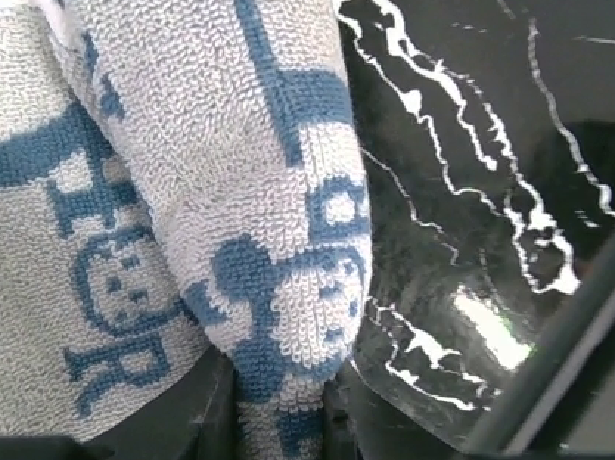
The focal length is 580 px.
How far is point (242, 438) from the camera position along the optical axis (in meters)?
0.115

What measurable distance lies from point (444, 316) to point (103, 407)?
11.4 cm

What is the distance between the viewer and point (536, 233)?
21.3 centimetres

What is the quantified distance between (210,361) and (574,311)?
0.544 ft

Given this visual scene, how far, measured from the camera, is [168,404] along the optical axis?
94mm

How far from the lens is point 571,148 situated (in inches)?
8.63

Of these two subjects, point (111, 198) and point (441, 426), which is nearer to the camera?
point (111, 198)

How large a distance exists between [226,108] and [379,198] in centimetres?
8.2

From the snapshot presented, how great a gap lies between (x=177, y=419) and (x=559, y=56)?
0.191 metres

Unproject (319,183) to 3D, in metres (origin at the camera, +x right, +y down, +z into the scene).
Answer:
(0.002, -0.009, 0.109)

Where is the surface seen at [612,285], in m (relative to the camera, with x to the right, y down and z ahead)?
(0.124, 0.023, 0.236)

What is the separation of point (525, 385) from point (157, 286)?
0.493 feet

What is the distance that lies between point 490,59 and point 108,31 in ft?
0.439

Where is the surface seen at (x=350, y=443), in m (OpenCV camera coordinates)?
(0.006, 0.030, 0.079)

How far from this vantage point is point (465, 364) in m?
0.201

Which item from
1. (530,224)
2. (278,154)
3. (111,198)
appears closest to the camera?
(278,154)

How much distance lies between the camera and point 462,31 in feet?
0.632

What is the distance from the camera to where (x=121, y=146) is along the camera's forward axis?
0.117 m

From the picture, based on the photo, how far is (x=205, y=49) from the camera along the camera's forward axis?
0.354 ft

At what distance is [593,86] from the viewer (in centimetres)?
22.3

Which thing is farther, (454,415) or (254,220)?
(454,415)

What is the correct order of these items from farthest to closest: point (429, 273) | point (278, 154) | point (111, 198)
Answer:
point (429, 273) → point (111, 198) → point (278, 154)

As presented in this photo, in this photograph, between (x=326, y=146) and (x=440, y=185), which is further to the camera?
(x=440, y=185)
